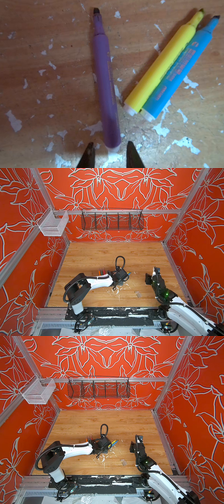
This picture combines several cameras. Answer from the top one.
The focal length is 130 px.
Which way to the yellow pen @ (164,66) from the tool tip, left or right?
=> Right.
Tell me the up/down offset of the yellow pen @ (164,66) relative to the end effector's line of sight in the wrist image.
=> Up: 43 mm.
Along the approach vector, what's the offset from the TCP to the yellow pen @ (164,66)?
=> 47 mm.
